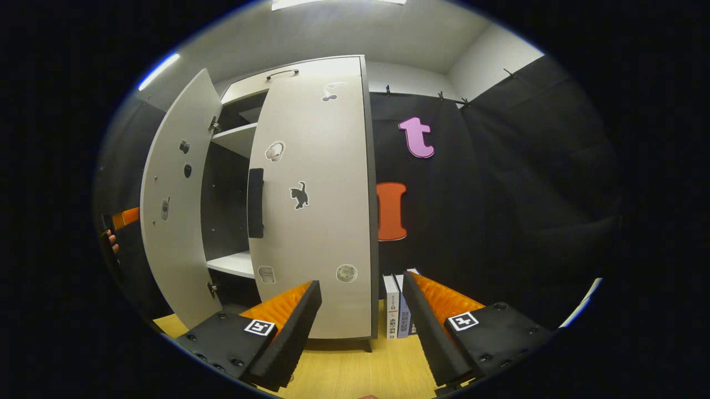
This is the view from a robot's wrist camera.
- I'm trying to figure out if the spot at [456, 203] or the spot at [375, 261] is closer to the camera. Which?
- Of the spot at [375, 261] and the spot at [456, 203], the one nearer the lens is the spot at [375, 261].
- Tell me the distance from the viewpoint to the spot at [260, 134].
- Relative to the camera, the spot at [260, 134] sits at a depth of 365 mm.
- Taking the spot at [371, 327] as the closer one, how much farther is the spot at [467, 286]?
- Along the optical axis, the spot at [467, 286] is offset behind the spot at [371, 327] by 471 mm.
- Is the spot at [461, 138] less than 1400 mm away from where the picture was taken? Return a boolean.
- true
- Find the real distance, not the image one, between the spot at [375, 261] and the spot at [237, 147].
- The spot at [237, 147] lies at a distance from the spot at [375, 261] of about 645 mm.
